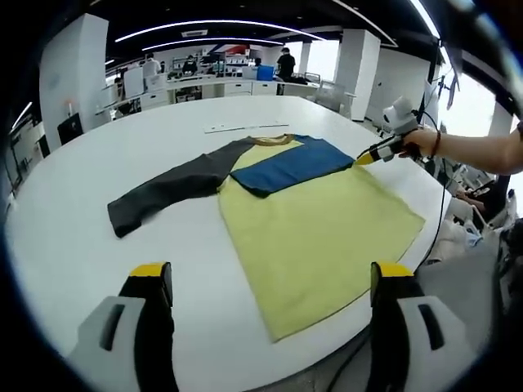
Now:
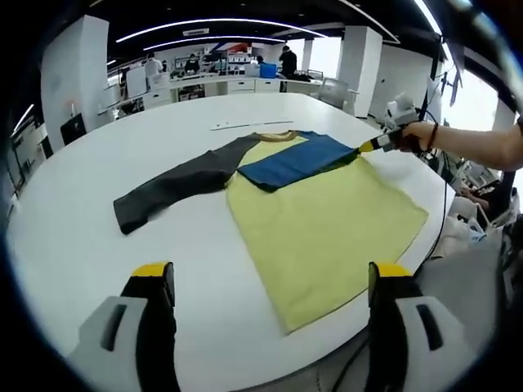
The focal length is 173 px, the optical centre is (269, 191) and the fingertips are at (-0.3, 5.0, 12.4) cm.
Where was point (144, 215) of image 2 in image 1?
[138, 218]
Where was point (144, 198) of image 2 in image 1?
[137, 202]
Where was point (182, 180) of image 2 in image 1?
[175, 184]
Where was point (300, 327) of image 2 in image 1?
[289, 335]
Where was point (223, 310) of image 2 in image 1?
[214, 315]
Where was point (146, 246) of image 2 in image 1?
[141, 249]
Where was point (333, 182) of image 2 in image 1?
[327, 187]
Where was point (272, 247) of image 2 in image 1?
[263, 253]
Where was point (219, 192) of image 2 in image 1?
[211, 196]
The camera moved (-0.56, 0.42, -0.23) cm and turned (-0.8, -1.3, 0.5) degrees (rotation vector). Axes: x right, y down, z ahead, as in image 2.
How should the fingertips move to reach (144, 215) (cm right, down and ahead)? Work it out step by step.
In image 1: (138, 218)
Lens distortion: too large to triangulate
Estimated depth ≈ 22.1 cm
Right of the camera ≈ -19.8 cm
Down from the camera ≈ 3.9 cm
From the fingertips = (right, down, depth) - fingertips = (-19.8, 3.9, 22.1) - (-0.3, 5.0, 12.4) = (-19.5, -1.1, 9.7) cm
Between the fingers? no
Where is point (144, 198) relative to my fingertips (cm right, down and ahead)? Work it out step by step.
In image 1: (137, 202)
Lens distortion: too large to triangulate
Estimated depth ≈ 24.2 cm
Right of the camera ≈ -21.6 cm
Down from the camera ≈ 1.3 cm
From the fingertips = (right, down, depth) - fingertips = (-21.6, 1.3, 24.2) - (-0.3, 5.0, 12.4) = (-21.3, -3.7, 11.8) cm
Between the fingers? no
